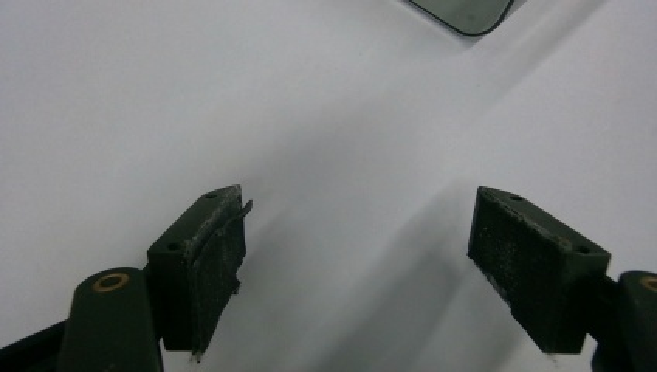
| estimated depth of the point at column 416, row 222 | 11.8 cm |
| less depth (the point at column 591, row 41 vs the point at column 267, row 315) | the point at column 267, row 315 |
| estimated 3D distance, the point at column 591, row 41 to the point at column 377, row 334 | 16.1 cm |
